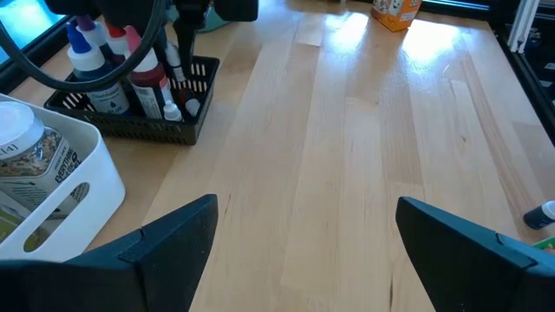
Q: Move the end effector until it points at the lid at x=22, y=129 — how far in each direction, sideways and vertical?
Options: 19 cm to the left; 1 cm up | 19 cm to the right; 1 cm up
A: 19 cm to the left; 1 cm up
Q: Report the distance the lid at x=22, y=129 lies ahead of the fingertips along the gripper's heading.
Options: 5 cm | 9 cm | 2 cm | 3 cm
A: 9 cm
